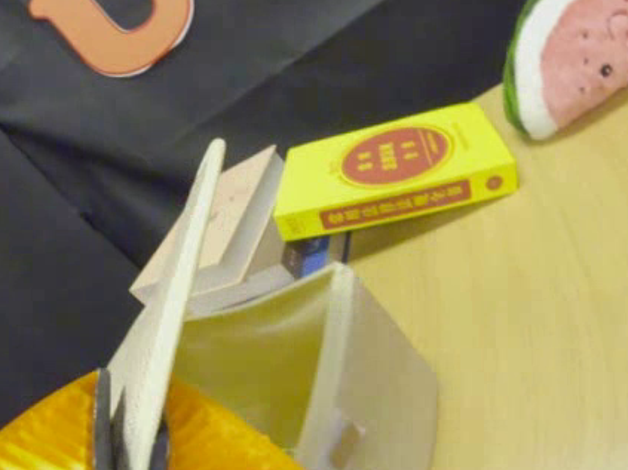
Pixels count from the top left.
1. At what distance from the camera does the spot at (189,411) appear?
4.6 inches
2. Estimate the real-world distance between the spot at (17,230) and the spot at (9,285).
5.7 inches
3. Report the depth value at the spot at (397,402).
10.4 inches
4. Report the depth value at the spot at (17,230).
35.3 inches
